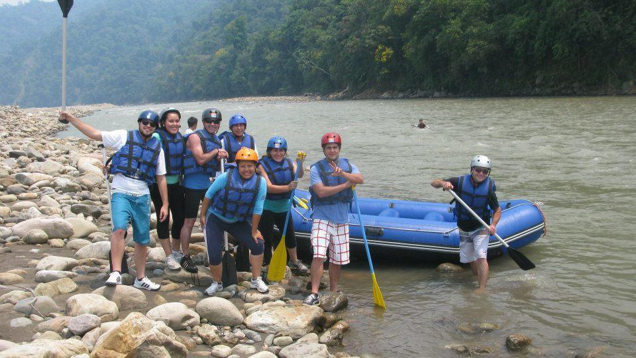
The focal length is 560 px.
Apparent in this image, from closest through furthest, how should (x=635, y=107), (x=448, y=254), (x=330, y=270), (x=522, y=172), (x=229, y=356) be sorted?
(x=229, y=356), (x=330, y=270), (x=448, y=254), (x=522, y=172), (x=635, y=107)

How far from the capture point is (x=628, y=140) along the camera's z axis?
14.7m

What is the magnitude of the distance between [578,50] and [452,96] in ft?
37.9

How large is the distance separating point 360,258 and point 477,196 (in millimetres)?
1878

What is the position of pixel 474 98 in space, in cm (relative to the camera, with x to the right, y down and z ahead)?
(1104, -567, 3941)

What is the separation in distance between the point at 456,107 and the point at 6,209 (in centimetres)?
2708

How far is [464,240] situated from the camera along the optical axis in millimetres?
5891

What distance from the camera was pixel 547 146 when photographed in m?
15.0

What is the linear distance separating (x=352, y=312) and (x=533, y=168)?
8325 millimetres

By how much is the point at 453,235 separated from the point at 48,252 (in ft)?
14.6

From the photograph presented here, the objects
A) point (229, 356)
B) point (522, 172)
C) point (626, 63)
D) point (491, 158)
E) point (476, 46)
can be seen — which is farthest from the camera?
point (476, 46)

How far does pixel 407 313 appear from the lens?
521cm

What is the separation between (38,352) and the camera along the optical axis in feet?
10.6

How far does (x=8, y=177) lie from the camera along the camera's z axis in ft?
31.6

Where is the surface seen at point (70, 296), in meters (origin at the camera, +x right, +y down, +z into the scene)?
(-2.02, 0.96, 4.57)

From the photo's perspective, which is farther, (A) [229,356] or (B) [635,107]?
(B) [635,107]

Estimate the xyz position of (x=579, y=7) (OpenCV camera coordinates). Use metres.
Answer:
(14.75, -9.67, 31.56)

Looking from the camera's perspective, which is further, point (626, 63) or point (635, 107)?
point (626, 63)

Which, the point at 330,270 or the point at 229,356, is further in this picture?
the point at 330,270

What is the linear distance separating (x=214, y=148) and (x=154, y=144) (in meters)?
0.81

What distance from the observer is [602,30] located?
100ft

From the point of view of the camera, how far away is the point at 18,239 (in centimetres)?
625

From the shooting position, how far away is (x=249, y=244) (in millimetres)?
5047
